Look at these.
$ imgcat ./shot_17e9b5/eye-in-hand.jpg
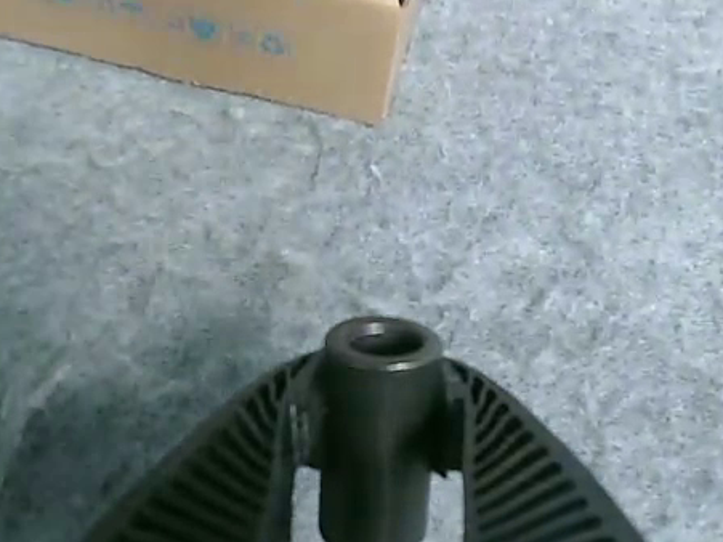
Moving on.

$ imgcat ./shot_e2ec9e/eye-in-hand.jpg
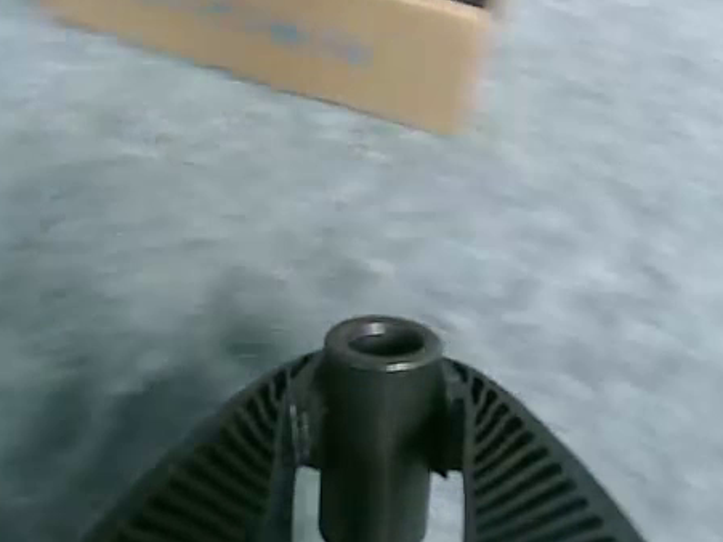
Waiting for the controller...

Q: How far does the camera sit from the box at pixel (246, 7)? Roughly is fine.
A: About 0.23 m
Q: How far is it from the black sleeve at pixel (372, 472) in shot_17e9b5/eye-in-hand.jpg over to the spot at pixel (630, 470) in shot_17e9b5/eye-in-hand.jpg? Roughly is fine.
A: About 0.10 m
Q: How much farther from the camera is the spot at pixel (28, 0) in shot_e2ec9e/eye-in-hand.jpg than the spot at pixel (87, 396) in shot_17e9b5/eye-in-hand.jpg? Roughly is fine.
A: 0.07 m
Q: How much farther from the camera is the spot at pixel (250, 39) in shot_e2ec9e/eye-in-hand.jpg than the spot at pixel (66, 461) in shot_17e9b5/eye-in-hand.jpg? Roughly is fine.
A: 0.06 m
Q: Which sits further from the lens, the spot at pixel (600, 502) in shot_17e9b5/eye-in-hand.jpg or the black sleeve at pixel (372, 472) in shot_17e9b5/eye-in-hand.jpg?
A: The black sleeve at pixel (372, 472) in shot_17e9b5/eye-in-hand.jpg
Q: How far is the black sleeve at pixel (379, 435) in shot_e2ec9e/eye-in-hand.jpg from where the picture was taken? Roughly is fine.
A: About 0.11 m
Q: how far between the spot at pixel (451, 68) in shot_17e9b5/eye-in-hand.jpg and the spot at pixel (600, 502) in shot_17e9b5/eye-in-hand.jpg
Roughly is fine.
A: About 0.21 m
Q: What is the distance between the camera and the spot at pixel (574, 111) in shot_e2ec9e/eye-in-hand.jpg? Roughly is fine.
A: About 0.26 m
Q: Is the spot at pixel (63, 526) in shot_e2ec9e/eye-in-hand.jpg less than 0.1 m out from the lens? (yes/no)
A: No
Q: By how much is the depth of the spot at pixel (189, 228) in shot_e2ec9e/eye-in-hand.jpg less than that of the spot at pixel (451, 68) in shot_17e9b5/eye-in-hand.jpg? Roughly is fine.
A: 0.05 m
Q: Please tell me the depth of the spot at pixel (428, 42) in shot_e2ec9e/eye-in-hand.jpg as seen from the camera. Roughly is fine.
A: About 0.22 m
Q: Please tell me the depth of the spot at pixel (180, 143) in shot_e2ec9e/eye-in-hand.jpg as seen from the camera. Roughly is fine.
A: About 0.23 m
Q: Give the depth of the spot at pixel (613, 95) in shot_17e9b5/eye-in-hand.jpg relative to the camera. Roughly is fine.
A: About 0.27 m
